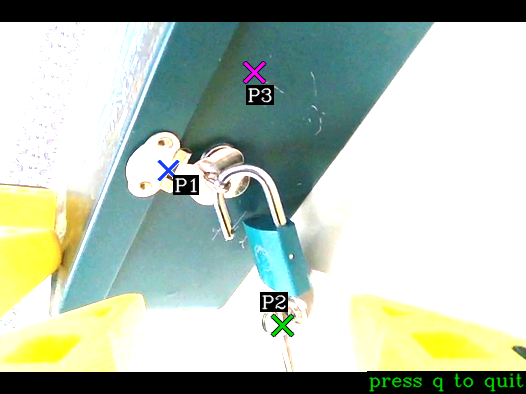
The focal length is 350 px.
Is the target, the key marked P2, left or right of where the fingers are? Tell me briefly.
Looks like right.
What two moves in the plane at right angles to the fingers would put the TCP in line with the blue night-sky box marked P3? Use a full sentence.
Move 0.1 inches right and 2.3 inches up to align with the blue night-sky box marked P3.
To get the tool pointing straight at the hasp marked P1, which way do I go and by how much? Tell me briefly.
0.9 inches left and 1.2 inches up.
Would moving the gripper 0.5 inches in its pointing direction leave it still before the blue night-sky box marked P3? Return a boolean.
true
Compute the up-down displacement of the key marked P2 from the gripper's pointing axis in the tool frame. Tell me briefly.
That's 1.1 inches down, gripper frame.
